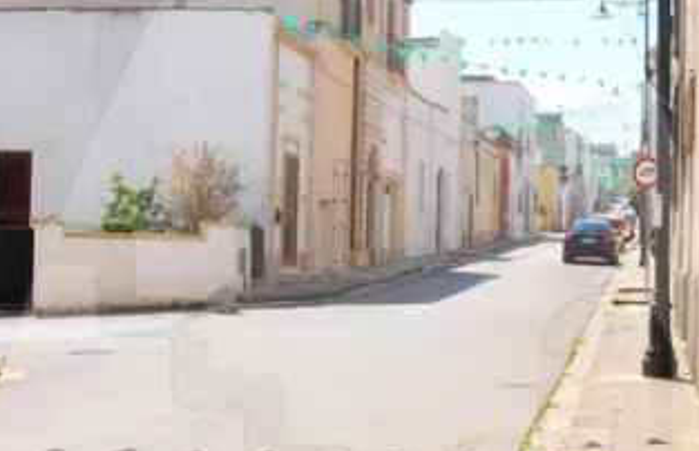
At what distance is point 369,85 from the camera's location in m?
38.6

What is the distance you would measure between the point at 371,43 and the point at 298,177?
8734mm

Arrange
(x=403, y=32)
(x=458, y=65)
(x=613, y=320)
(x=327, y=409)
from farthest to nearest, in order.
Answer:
(x=458, y=65)
(x=403, y=32)
(x=613, y=320)
(x=327, y=409)

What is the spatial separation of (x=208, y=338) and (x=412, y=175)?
28075 mm

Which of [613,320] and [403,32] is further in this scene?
[403,32]

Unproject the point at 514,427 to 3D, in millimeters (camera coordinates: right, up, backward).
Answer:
(1282, -1565, -10494)

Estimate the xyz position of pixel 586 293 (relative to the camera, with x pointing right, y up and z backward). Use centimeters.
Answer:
(500, -144, -2854)

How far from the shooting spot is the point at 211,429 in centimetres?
1010

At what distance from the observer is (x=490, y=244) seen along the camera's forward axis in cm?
6376

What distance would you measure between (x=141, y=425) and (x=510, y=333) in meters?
9.28

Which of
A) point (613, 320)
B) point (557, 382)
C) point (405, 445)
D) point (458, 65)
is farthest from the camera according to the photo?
point (458, 65)

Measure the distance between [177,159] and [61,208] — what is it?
2844mm

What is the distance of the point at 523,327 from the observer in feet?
65.6

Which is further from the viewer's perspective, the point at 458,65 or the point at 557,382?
the point at 458,65

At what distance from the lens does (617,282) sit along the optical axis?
32918 millimetres

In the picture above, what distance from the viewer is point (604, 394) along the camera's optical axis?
12415 mm

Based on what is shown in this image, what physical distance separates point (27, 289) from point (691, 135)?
13.4m

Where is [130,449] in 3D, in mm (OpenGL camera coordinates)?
(-1469, -1511, -9217)

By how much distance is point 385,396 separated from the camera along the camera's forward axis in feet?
39.5

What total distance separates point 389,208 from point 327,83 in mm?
9120

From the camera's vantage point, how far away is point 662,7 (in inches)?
529

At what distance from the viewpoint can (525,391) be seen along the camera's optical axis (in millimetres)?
12715

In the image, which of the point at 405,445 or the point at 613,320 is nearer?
the point at 405,445
